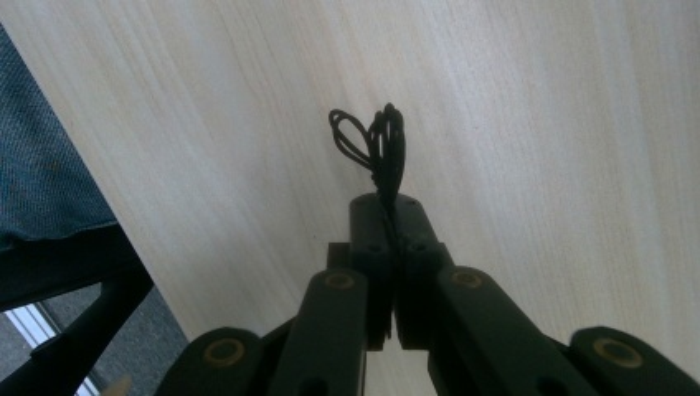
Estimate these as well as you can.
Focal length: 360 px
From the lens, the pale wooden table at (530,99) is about 129 mm away.
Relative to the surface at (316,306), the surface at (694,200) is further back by 75 mm.
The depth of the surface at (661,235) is 144 mm.
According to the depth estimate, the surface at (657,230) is 144 mm from the camera.
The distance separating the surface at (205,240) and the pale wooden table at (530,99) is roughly 136 mm.
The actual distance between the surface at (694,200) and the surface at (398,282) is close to 139 mm.
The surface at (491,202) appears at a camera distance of 141 mm.
